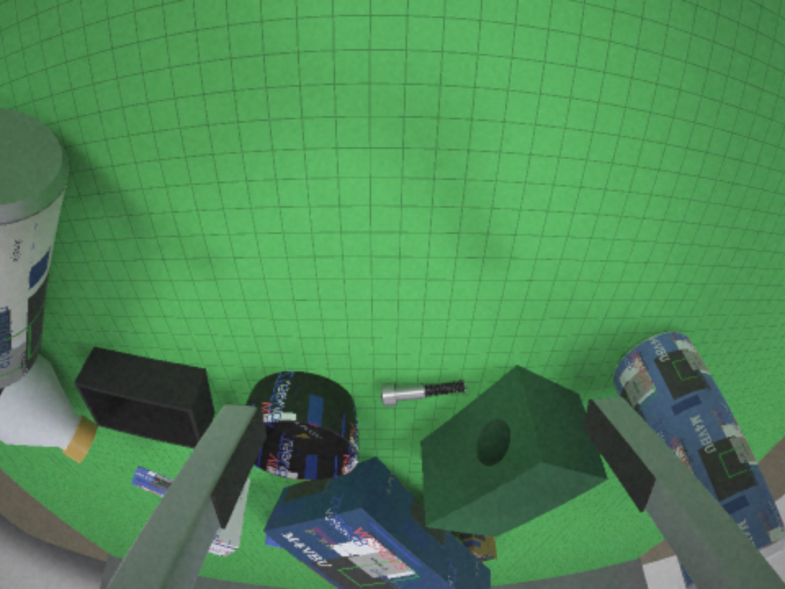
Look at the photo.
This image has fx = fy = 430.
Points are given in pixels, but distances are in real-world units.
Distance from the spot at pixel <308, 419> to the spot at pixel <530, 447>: 10.4 centimeters
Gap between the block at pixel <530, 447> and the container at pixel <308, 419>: 4.7 centimeters
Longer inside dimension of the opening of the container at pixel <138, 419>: 6.8 centimeters
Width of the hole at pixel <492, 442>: 2.5 centimeters
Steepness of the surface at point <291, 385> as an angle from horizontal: 83°
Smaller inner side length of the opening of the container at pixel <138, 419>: 3.8 centimeters
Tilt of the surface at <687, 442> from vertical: 0°
